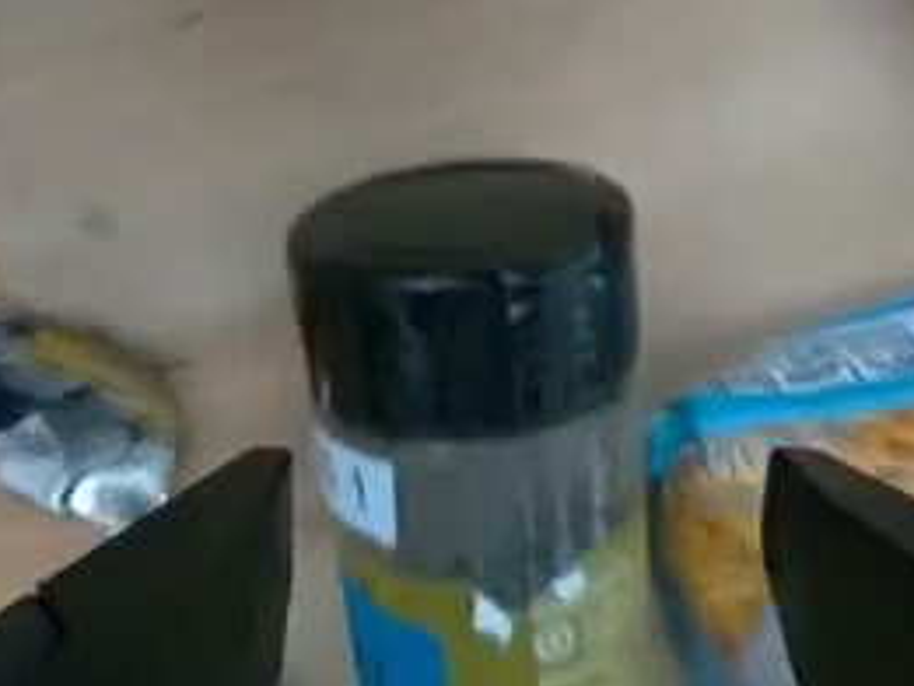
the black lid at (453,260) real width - 4.2 cm.
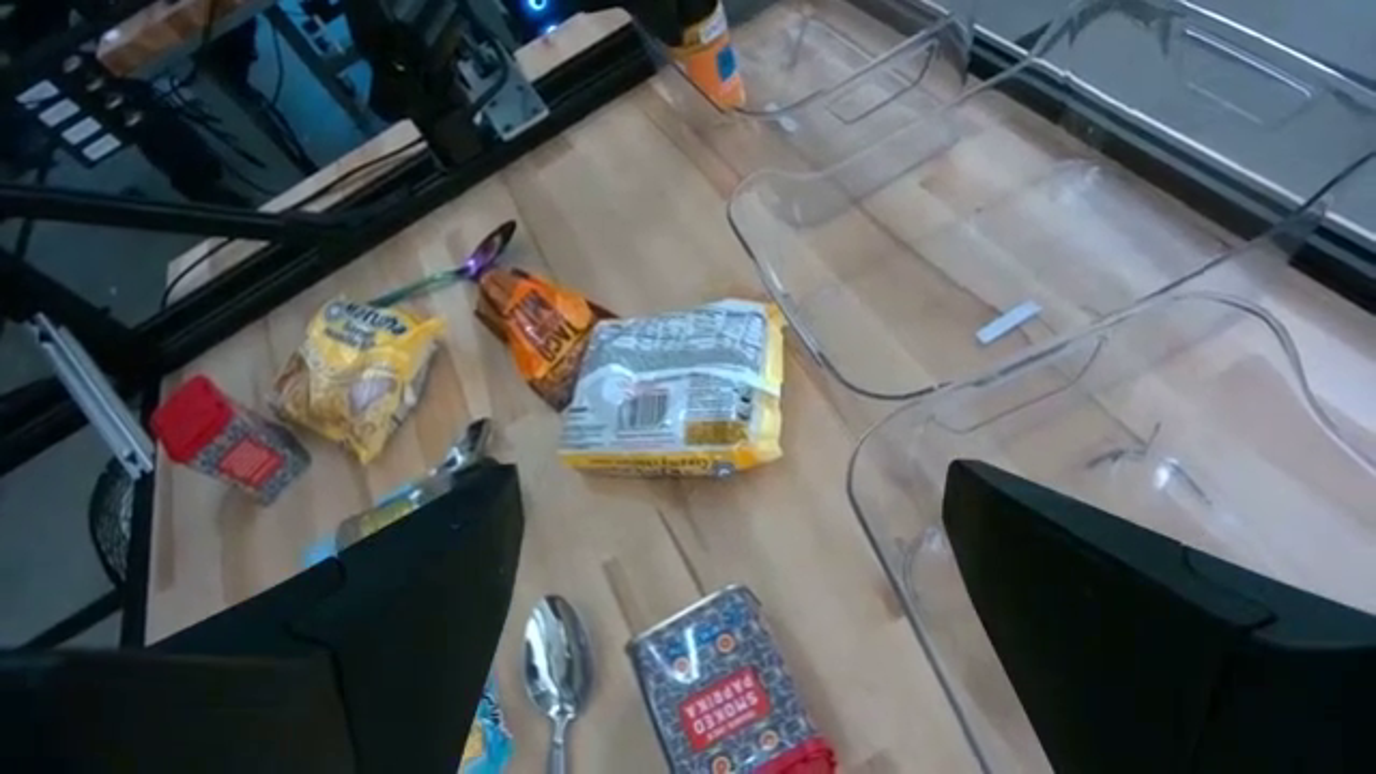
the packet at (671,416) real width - 12.5 cm.
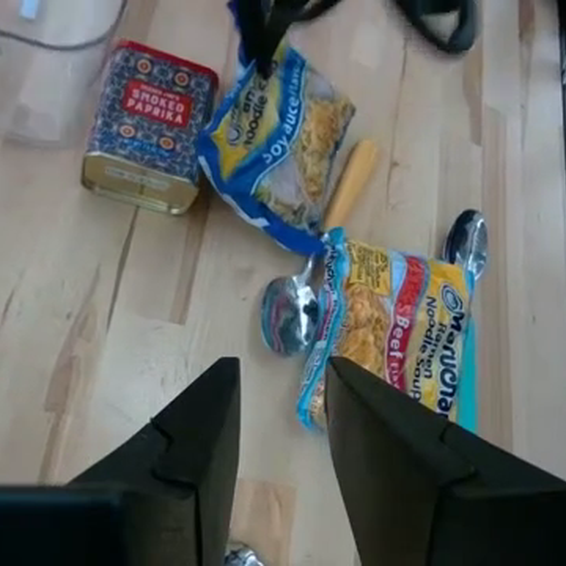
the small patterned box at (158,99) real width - 5.5 cm.
